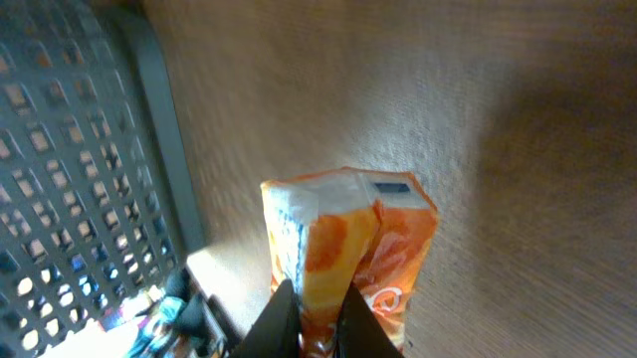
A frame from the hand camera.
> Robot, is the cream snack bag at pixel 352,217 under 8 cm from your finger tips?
yes
